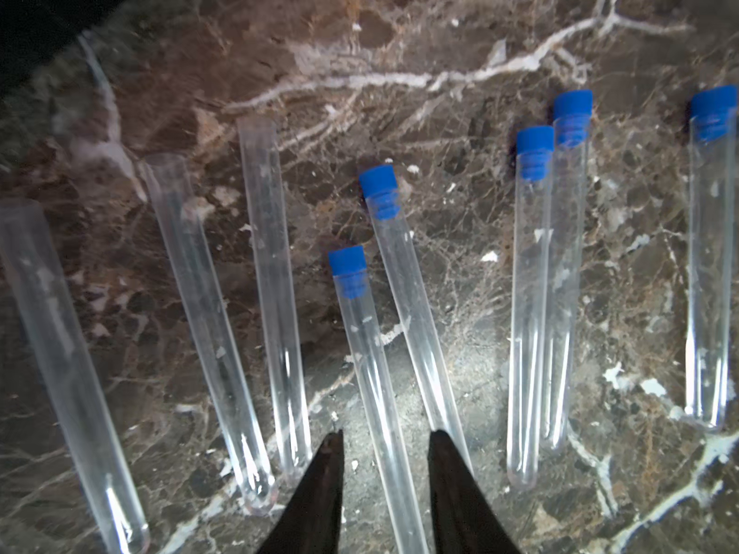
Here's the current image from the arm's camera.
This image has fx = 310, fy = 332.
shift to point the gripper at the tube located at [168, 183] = 9.2 cm left; 5.8 cm up
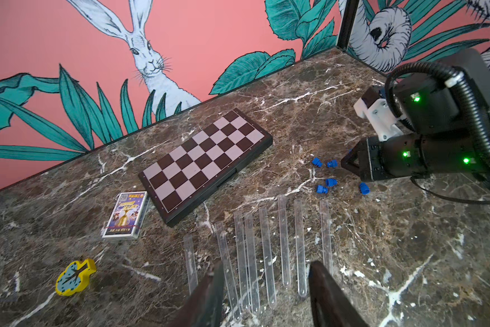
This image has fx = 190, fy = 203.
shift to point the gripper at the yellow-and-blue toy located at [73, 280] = 32.5 cm left; 22.5 cm down
